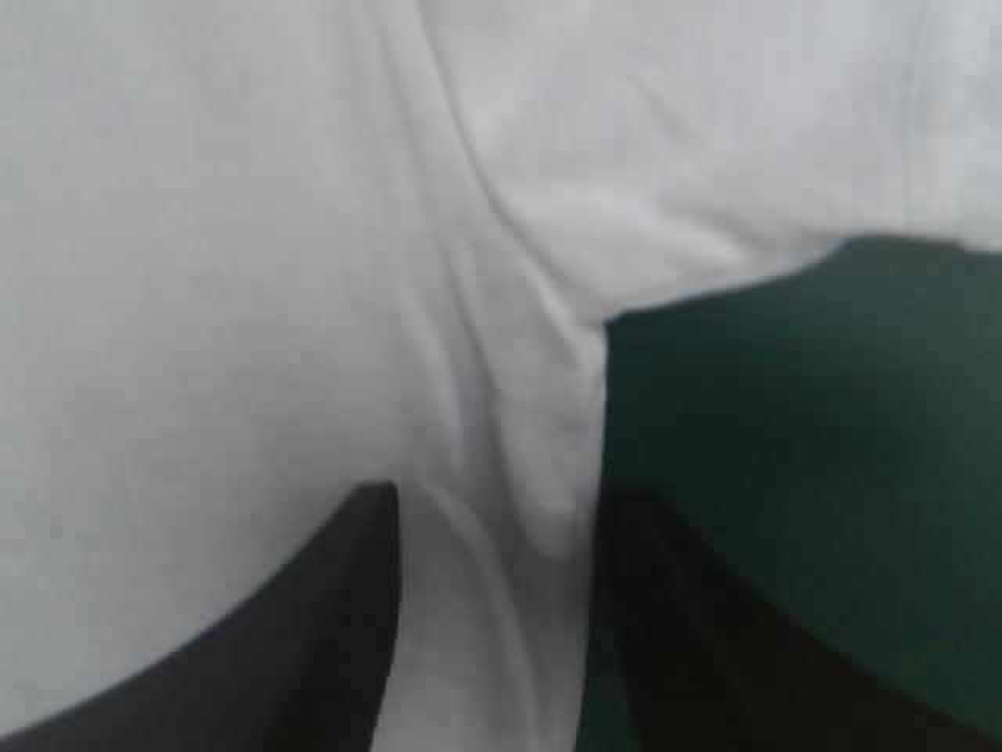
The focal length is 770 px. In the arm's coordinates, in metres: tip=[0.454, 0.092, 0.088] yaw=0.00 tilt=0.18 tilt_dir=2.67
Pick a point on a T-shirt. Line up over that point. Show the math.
T-shirt: pixel (324, 243)
Going straight down, the gripper lands at: (512, 526)
Gap right in the image ~ -0.030 m
Gap up in the image ~ 0.045 m
Image right, in the arm's axes = (cos(yaw), sin(yaw)) = (cos(0.00), sin(0.00)) = (1.000, 0.000)
Image up, in the arm's axes = (-sin(yaw), cos(yaw)) = (0.000, 1.000)
Move = gap right * image right + gap up * image up = -0.030 * (1.000, 0.000) + 0.045 * (0.000, 1.000) = (-0.030, 0.045) m
Goal = tip + move = (0.454, 0.092) + (-0.030, 0.045) = (0.424, 0.137) m
Distance to move = sqrt((-0.030)**2 + 0.045**2) = 0.054 m
Lined up to begin with (within 0.02 m)? 0.054 >= 0.02, so no
